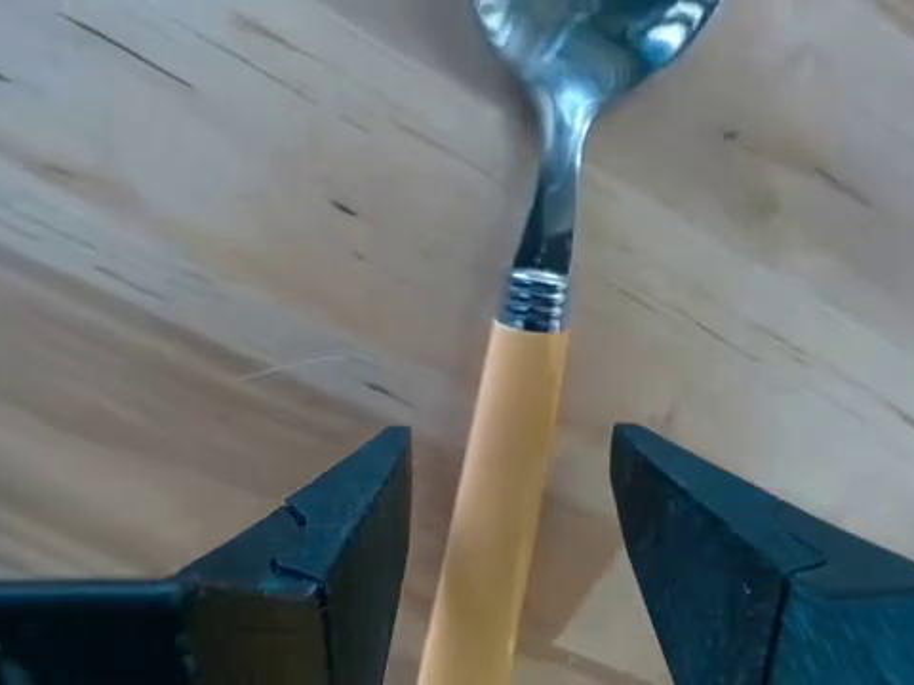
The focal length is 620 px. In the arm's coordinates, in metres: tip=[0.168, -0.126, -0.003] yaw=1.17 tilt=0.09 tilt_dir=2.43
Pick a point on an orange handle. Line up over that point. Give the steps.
Orange handle: at (497, 495)
Spot straight below the gripper: (518, 445)
Error right in the image ≈ -0.003 m
Error up in the image ≈ -0.010 m
Image right, in the arm's axes = (cos(yaw), sin(yaw)) = (cos(1.17), sin(1.17)) = (0.390, 0.921)
Image up, in the arm's axes = (-sin(yaw), cos(yaw)) = (-0.921, 0.390)
Move = error right × image right + error up × image up = -0.003 × (0.390, 0.921) + (-0.010) × (-0.921, 0.390) = (0.008, -0.007) m
Goal = tip + move = (0.168, -0.126) + (0.008, -0.007) = (0.176, -0.133) m
Distance to move = √(0.008² + (-0.007)²) = 0.011 m
Already lined up (within 0.02 m)? 0.011 < 0.02, so yes
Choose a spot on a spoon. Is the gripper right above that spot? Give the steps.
Spoon: at (526, 286)
Spot straight below the gripper: (518, 445)
Error right in the image ≈ 0.001 m
Error up in the image ≈ 0.029 m
Image right, in the arm's axes = (cos(yaw), sin(yaw)) = (cos(1.17), sin(1.17)) = (0.390, 0.921)
Image up, in the arm's axes = (-sin(yaw), cos(yaw)) = (-0.921, 0.390)
Move = error right × image right + error up × image up = 0.001 × (0.390, 0.921) + 0.029 × (-0.921, 0.390) = (-0.026, 0.012) m
Goal = tip + move = (0.168, -0.126) + (-0.026, 0.012) = (0.142, -0.114) m
Distance to move = √((-0.026)² + 0.012²) = 0.029 m
Lined up (within 0.02 m)? 0.029 ≥ 0.02, so no
